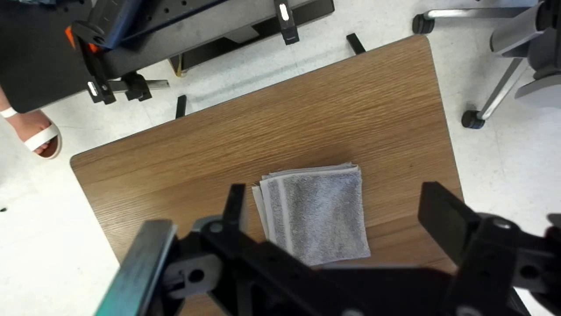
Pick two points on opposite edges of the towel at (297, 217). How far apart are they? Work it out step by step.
True span ~ 17.8 cm
Edges: (261, 222), (363, 210)
Span in the image = sqrt((363 - 261)**2 + (222 - 210)**2) = 103 px
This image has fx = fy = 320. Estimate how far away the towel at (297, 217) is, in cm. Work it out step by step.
Depth = focal length * true span / span in the image = 320 * 17.8 / 103 = 55.3 cm
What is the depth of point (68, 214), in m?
1.397
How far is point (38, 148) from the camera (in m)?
1.252
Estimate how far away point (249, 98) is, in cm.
51.8
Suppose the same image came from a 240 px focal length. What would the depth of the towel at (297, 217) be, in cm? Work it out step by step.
Depth = focal length * true span / span in the image = 240 * 17.8 / 103 = 41.5 cm
